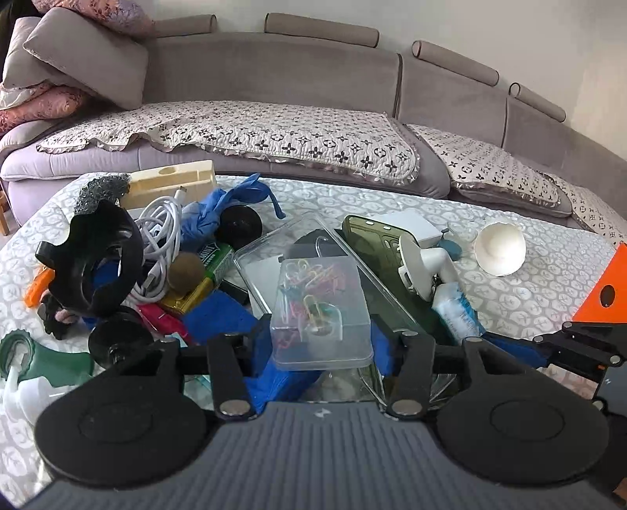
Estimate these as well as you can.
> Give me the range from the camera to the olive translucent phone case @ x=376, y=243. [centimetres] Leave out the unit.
20.5
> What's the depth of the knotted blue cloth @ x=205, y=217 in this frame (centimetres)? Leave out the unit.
19.7
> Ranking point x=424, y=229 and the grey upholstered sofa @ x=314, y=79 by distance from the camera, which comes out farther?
grey upholstered sofa @ x=314, y=79
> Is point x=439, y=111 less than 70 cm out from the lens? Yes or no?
No
